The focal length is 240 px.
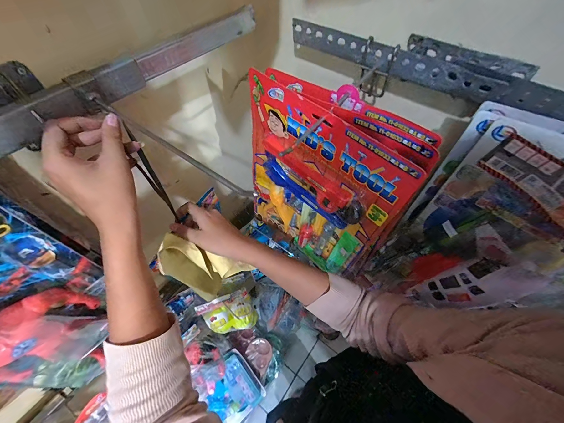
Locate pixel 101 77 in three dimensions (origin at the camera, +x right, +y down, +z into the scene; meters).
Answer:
(-0.199, -0.148, 0.270)

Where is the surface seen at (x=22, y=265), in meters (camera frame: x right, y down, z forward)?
(-0.237, 0.049, 0.224)

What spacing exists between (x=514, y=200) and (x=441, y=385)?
0.198 metres

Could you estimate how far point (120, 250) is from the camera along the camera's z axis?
248 millimetres

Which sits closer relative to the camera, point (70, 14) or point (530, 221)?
point (530, 221)

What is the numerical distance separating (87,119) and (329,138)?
0.264 m

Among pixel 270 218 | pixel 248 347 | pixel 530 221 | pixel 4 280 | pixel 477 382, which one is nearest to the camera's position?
pixel 477 382

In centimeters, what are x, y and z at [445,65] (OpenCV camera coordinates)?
(19.2, -17.2, 28.8)

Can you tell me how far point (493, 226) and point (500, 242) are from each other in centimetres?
2.3

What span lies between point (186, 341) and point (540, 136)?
0.729 metres

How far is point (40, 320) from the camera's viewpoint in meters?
0.236

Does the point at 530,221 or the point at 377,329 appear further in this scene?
the point at 377,329

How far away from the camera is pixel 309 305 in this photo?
0.392 m

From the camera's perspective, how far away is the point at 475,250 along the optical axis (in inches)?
12.76

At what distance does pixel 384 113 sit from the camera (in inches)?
11.91

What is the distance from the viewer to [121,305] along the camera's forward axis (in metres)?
0.242

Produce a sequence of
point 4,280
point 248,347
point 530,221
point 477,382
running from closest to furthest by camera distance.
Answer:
point 477,382, point 4,280, point 530,221, point 248,347

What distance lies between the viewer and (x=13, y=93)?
258mm

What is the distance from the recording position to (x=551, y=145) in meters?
0.241

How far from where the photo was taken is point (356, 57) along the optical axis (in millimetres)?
344

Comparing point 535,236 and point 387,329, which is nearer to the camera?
point 535,236

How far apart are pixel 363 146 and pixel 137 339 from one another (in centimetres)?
30.5

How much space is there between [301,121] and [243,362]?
41.64 inches
